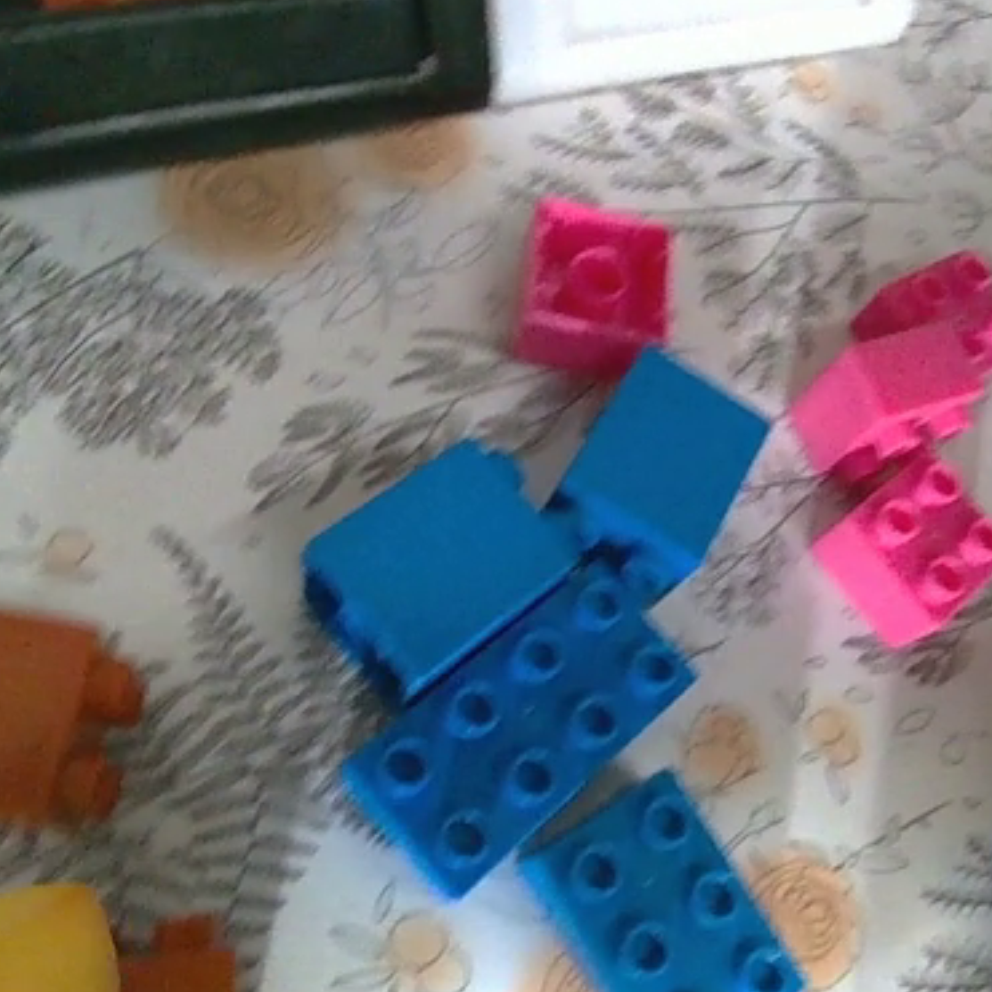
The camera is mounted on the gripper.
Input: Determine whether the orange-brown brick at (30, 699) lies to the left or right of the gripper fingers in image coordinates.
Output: Left.
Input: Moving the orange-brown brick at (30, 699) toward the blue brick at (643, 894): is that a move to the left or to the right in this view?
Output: Right.
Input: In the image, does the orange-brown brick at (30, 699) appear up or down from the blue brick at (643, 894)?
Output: Up.
